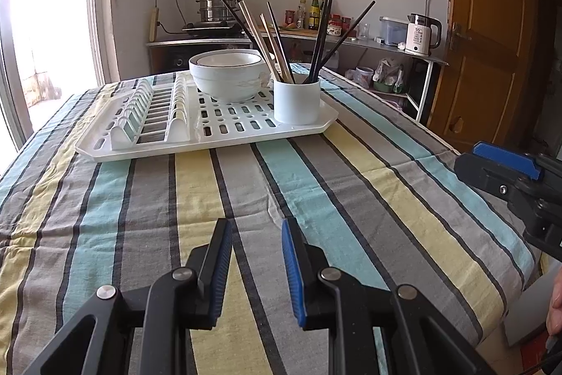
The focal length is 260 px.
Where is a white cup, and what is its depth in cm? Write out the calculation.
Location: (295, 102)
Opposite edges: (273, 99), (320, 98)
Size in pixels = √((320 - 273)² + (99 - 98)²) = 47 px
Physical size ≈ 6.6 cm
Depth = focal length × physical size / size in pixels = 260 × 6.6 / 47 = 36.5 cm
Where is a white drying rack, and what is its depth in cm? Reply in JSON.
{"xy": [159, 119], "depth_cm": 38.5}
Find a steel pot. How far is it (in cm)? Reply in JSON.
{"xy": [212, 9], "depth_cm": 136.7}
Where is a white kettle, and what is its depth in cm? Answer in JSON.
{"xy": [419, 33], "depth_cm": 105.5}
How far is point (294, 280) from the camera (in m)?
0.08
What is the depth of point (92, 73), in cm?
123.7
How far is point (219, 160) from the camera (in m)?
0.30
